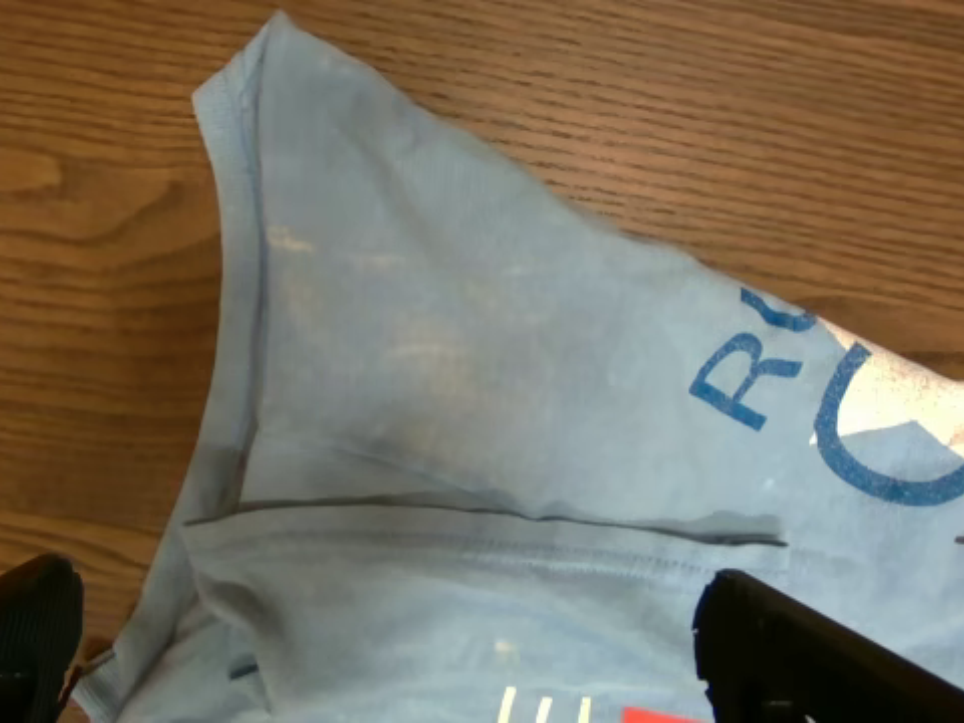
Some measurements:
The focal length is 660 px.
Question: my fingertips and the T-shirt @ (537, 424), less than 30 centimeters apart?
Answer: Yes.

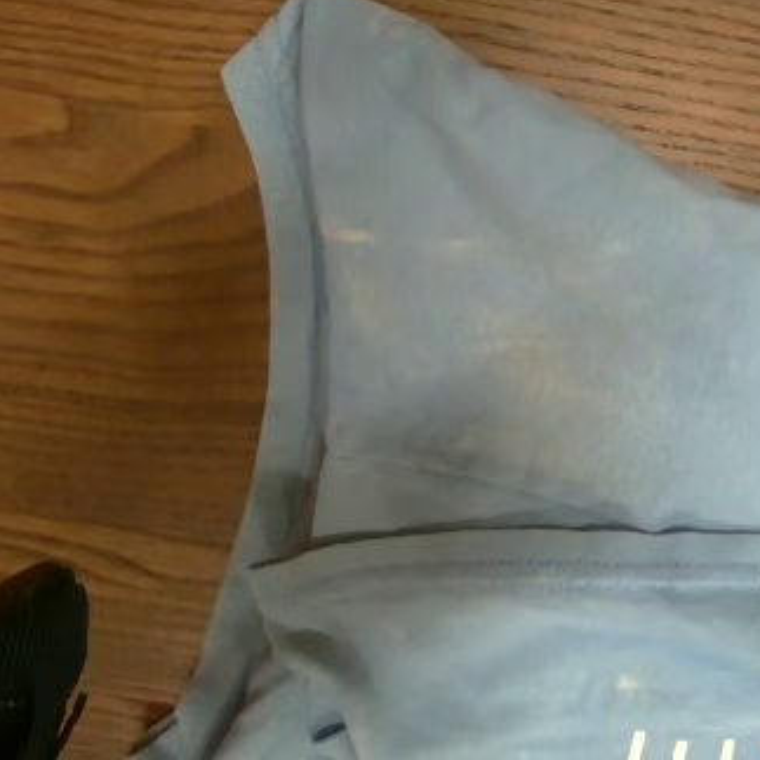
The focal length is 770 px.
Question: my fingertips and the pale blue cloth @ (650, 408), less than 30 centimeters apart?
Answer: Yes.

